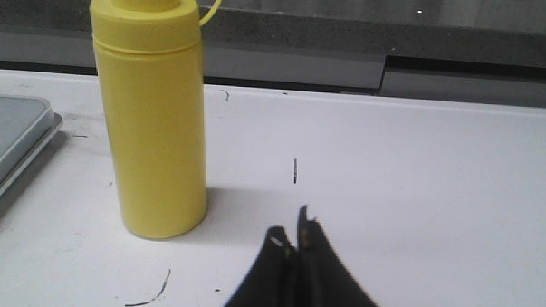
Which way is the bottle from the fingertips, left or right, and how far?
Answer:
Left by 8 cm.
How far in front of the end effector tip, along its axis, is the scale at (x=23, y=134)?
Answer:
24 cm.
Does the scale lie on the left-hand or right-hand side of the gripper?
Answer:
Left.
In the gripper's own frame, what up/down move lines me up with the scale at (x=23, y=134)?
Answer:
Down by 5 cm.
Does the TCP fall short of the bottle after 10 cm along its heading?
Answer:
Yep.
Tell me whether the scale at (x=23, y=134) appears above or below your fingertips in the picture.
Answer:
Above.
